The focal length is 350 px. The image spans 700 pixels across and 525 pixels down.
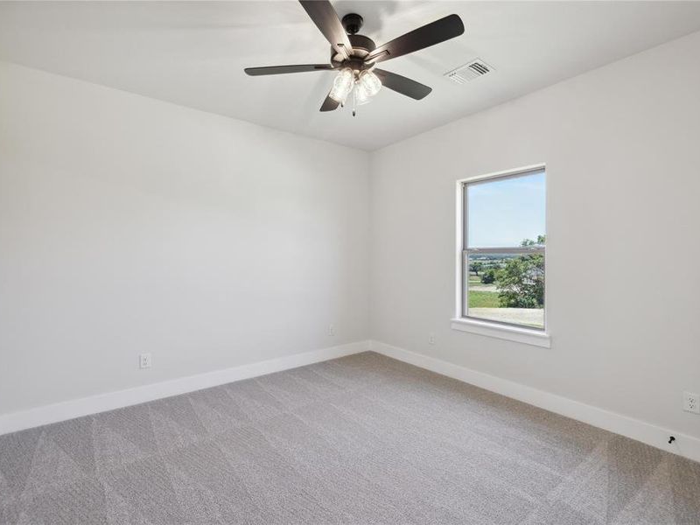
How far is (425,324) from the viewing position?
397cm

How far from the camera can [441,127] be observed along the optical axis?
147 inches

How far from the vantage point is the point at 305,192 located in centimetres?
413

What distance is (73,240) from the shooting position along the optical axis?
110 inches

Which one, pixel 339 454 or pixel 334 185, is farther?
pixel 334 185

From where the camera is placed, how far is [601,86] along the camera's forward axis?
2570 millimetres

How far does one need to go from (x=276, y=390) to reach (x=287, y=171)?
235cm

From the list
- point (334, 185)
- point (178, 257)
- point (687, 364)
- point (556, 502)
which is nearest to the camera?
point (556, 502)

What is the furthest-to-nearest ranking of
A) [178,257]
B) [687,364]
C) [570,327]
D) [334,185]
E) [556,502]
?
[334,185] > [178,257] > [570,327] > [687,364] > [556,502]

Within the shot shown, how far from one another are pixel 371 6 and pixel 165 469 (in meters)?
2.94

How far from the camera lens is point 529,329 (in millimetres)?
3134

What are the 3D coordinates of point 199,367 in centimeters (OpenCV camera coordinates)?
(-146, 102, 339)

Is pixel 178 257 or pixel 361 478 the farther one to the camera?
pixel 178 257

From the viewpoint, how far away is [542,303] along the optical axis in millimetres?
3103

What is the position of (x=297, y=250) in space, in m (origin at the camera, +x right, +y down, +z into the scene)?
(-0.61, -0.14, 4.05)

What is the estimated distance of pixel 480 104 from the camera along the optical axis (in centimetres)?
320

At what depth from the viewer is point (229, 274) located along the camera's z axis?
3573mm

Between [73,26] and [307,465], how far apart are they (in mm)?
3037

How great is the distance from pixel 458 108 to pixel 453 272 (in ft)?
5.29

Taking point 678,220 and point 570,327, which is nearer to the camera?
point 678,220

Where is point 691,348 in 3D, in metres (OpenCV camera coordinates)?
(2.18, 0.55, 2.20)

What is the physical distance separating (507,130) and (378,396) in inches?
106

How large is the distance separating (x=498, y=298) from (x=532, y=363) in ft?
2.28
